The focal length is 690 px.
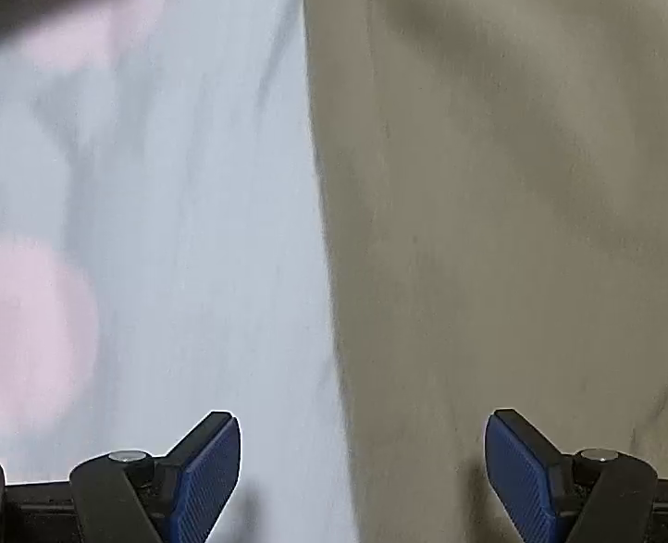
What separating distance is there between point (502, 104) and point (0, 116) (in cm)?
18.9

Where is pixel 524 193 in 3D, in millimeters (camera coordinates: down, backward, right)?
(-25, -214, 61)

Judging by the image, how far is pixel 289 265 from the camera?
217 millimetres

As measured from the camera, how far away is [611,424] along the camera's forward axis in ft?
0.642

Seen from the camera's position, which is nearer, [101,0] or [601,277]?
[601,277]

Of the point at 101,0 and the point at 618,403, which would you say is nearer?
the point at 618,403

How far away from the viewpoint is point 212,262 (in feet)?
0.714

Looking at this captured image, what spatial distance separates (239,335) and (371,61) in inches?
4.20

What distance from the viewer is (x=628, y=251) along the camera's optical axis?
0.207 meters

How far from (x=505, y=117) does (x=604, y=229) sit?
0.167 feet

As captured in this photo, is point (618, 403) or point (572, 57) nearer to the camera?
point (618, 403)

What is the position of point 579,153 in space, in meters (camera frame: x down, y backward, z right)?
(-0.040, -0.216, 0.082)

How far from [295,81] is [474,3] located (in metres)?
0.075

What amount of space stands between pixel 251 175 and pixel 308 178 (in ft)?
0.064

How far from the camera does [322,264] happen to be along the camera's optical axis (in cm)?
21.6

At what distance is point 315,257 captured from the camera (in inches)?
8.57

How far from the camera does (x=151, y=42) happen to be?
25.3cm

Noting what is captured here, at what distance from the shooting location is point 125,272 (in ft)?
0.712

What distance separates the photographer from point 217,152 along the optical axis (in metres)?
0.234

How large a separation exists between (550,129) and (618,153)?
2.5cm

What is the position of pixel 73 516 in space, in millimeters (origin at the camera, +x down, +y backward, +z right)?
(35, -87, -37)
